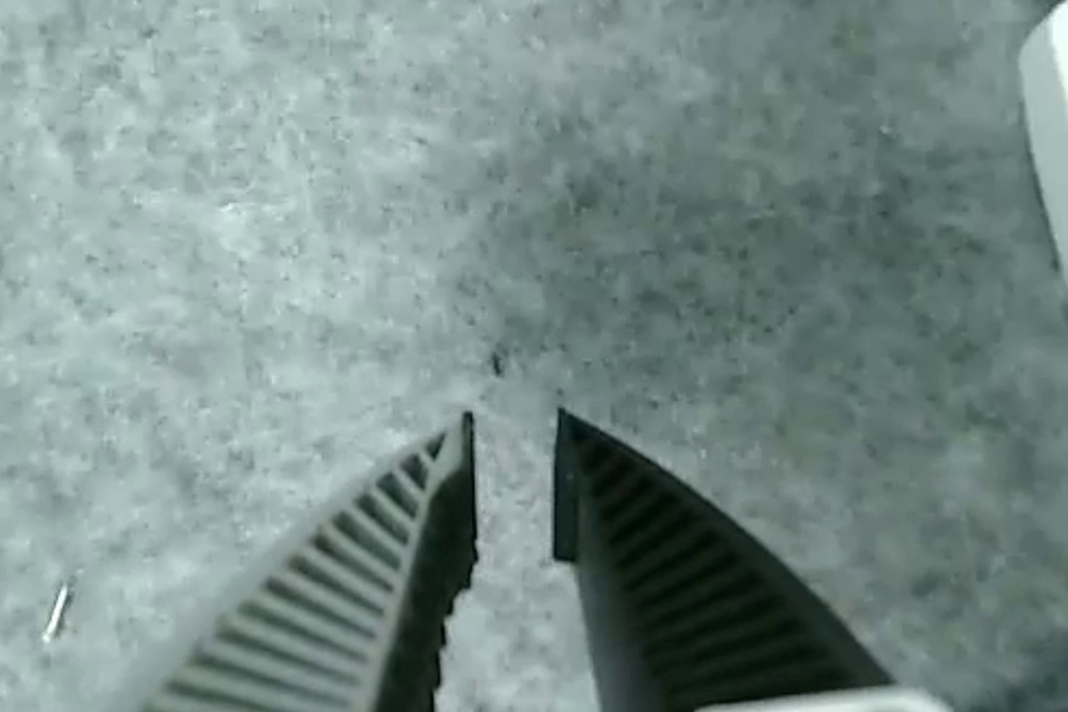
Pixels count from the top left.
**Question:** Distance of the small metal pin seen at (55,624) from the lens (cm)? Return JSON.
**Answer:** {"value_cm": 16.3}

